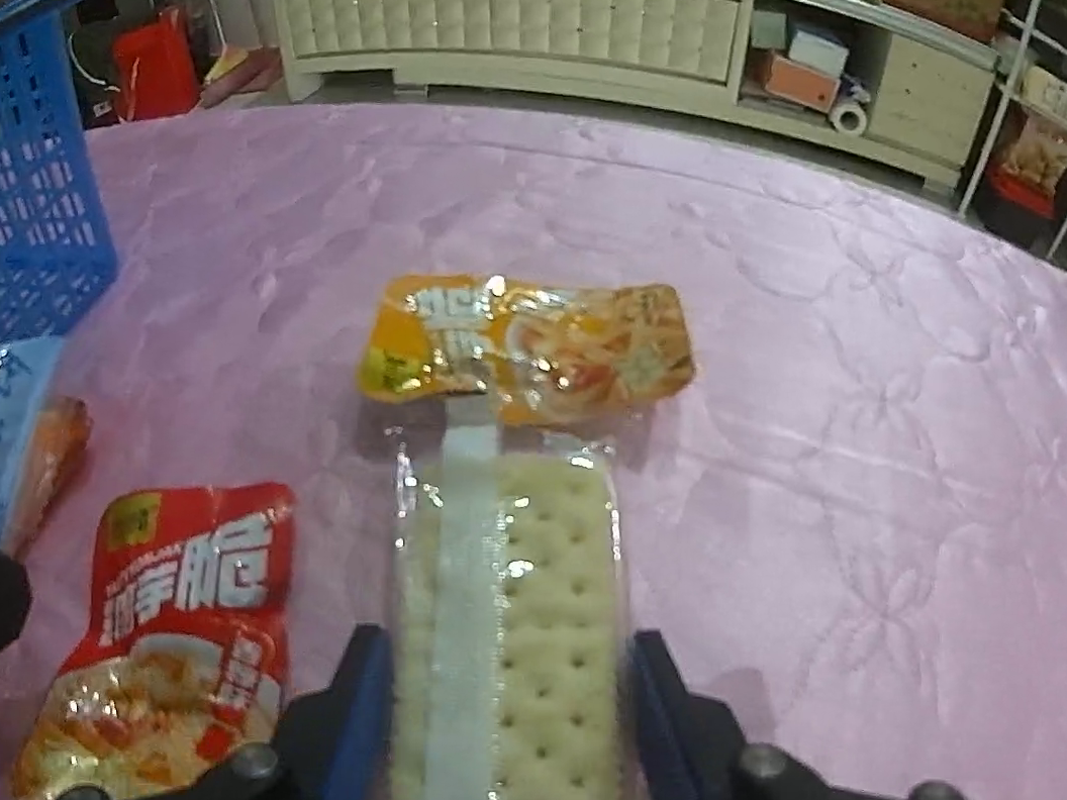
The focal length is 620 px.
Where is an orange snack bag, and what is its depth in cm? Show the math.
Location: (535, 356)
Edges: (365, 343), (694, 362)
Size in pixels = √((694 - 365)² + (362 - 343)²) = 330 px
True size ≈ 8.7 cm
Depth = focal length × true size / size in pixels = 620 × 8.7 / 330 = 16.3 cm
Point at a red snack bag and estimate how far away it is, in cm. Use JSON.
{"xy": [172, 648], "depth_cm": 11.9}
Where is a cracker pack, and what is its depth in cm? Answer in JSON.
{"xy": [513, 638], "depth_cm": 11.8}
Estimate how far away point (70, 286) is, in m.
0.188
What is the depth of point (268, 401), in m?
0.170
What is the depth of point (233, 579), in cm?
13.0
